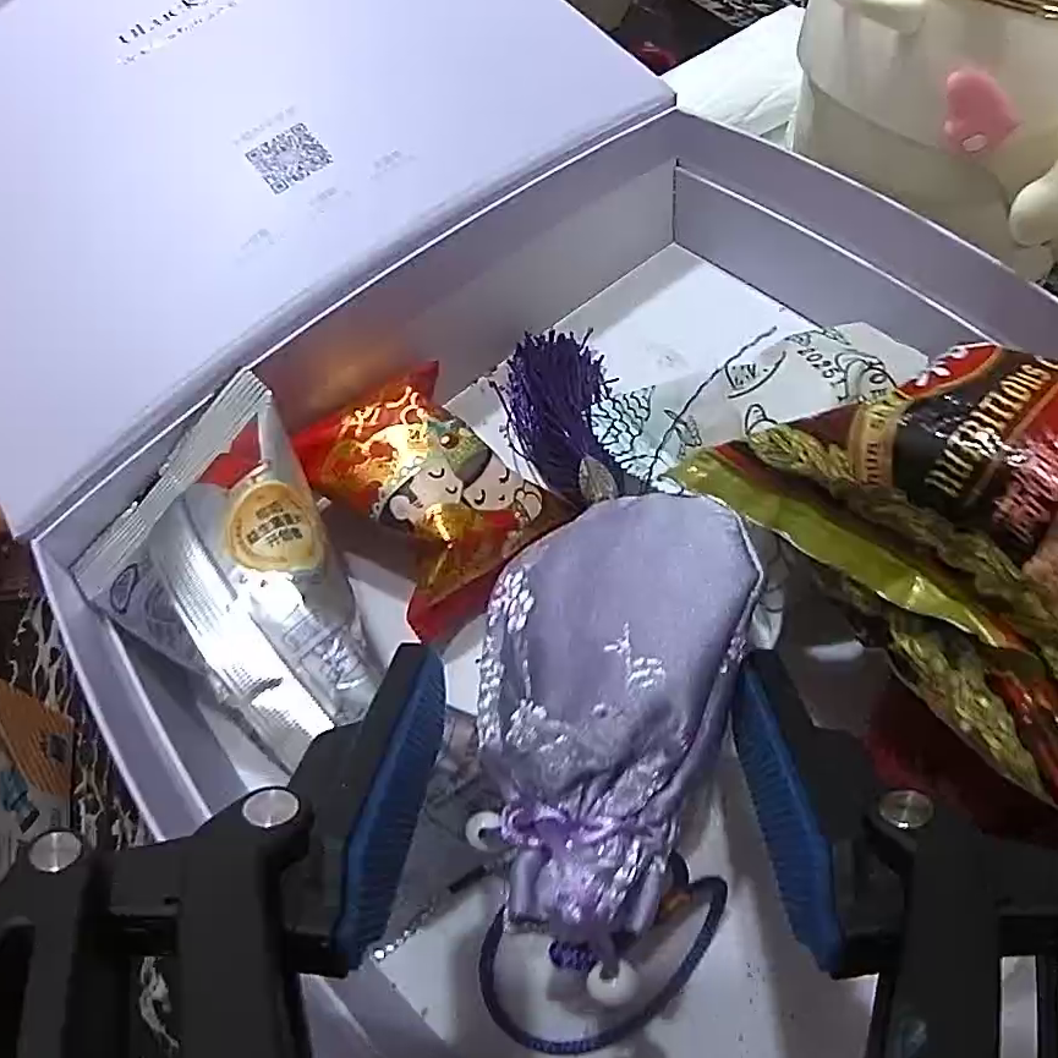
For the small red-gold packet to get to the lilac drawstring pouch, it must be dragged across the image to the right.
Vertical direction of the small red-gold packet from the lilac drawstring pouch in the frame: up
